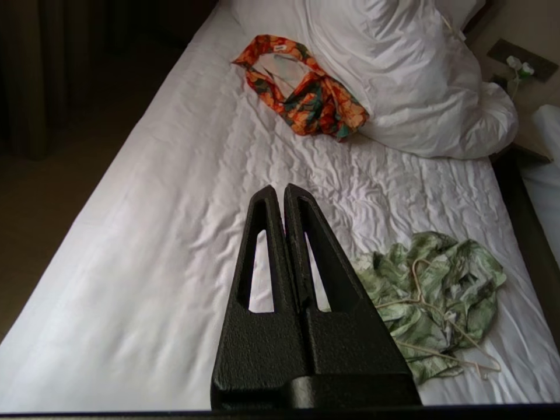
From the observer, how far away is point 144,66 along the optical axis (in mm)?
2019

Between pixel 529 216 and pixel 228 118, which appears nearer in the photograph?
pixel 228 118

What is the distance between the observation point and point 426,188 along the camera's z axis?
1210 millimetres

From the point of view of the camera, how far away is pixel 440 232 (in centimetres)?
109.7

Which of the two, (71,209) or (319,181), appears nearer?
(319,181)

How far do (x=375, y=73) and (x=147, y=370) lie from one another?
102.8 centimetres

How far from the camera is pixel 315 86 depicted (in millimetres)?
1124

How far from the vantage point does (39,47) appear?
1.02m

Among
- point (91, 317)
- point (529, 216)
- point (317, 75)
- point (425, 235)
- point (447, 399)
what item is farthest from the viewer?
point (529, 216)

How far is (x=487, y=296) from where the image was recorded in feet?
3.14

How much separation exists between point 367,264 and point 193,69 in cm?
76.6

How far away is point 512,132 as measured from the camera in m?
1.46

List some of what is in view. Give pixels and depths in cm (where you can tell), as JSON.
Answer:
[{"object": "light green shirt", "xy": [463, 274], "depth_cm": 96.5}, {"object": "orange-and-green garment", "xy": [307, 88], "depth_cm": 112.0}, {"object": "bed", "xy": [177, 233], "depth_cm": 76.6}, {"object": "cream wire hanger", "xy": [416, 280]}]

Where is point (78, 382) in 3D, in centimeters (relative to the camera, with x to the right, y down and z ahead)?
(-30.5, 26.2, 53.5)

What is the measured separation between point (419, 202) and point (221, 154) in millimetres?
606

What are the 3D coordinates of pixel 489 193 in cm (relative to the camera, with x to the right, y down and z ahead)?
(70.0, -5.5, 132.4)

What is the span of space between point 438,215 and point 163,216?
79.6 cm

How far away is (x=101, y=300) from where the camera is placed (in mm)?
620
